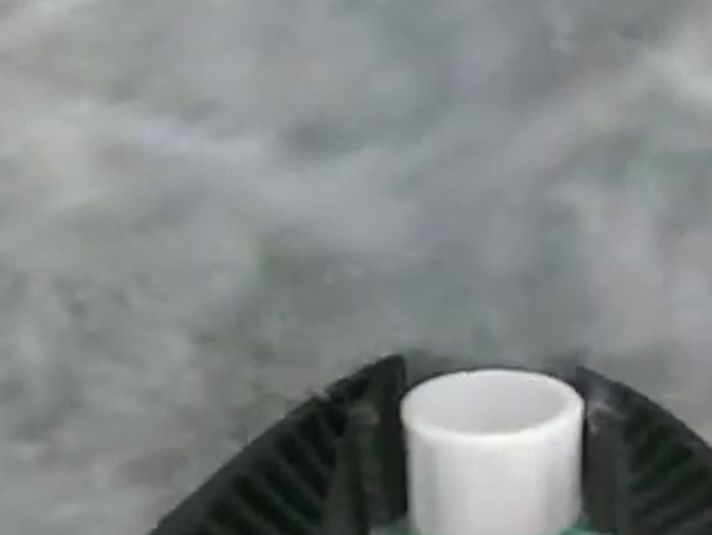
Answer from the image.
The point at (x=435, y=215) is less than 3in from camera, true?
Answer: No.
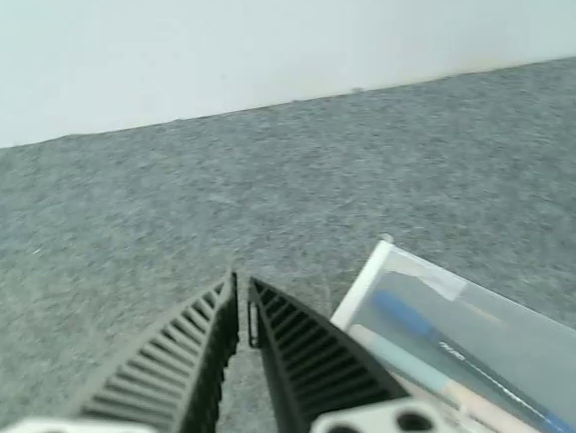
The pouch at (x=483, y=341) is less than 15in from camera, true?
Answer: Yes.
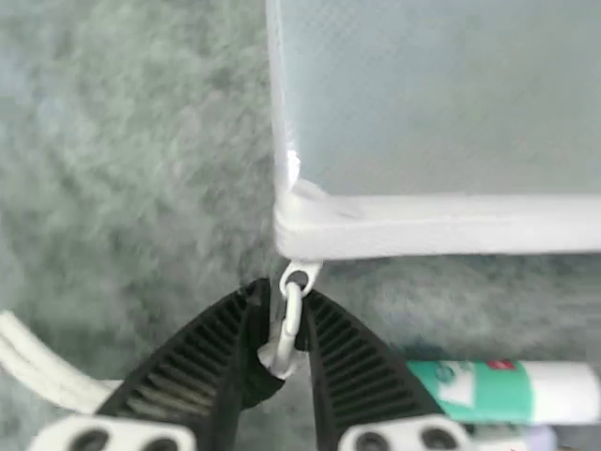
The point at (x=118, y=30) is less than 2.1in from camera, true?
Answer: No.
